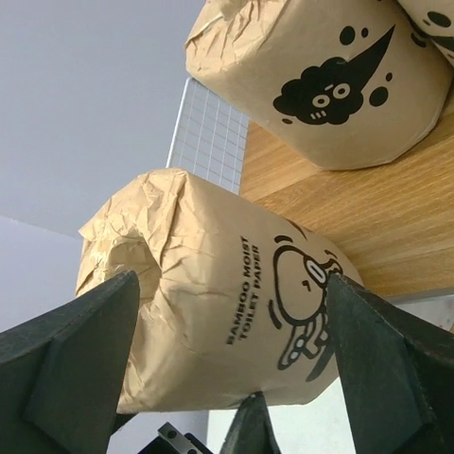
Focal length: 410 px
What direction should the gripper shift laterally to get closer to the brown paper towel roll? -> right
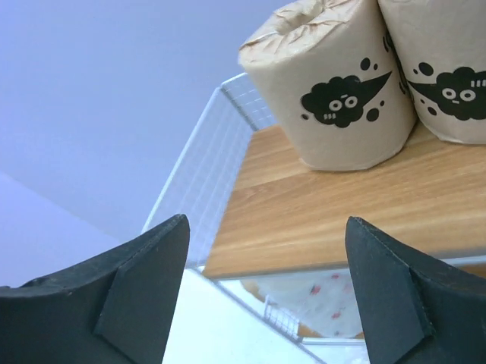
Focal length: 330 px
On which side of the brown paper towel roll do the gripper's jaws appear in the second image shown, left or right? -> left
